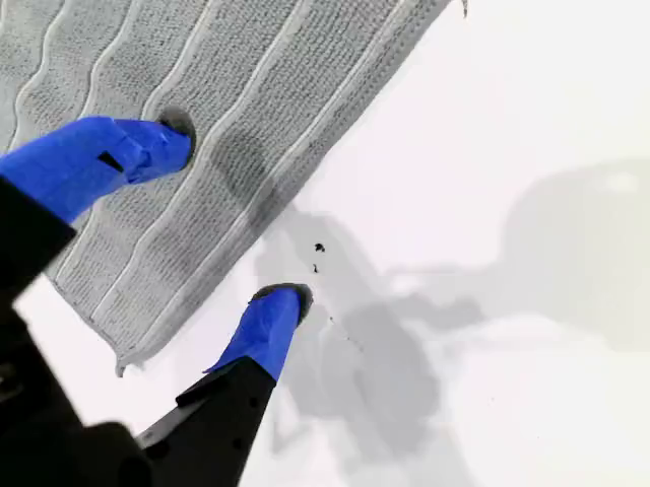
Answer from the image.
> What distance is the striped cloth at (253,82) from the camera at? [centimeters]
15.4 cm
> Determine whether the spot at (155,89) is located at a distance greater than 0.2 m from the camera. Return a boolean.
False
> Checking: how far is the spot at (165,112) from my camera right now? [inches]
6.7 in
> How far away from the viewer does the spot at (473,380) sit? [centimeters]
15.2 cm
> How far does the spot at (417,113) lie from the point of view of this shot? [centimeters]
14.0 cm
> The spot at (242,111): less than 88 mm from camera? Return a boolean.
False
